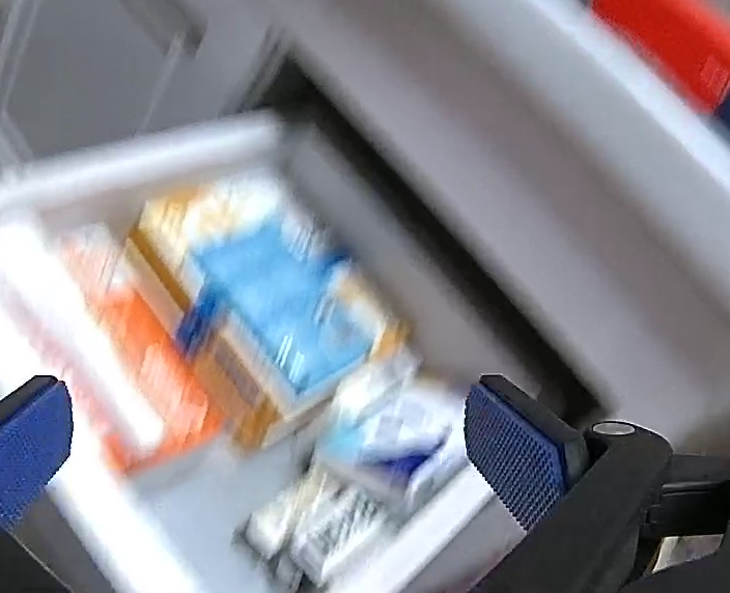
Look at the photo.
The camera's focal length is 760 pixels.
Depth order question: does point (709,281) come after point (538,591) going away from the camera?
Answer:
yep
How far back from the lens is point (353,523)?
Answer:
around 34cm
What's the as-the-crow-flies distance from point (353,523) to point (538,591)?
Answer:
around 29cm
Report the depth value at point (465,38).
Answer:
around 30cm
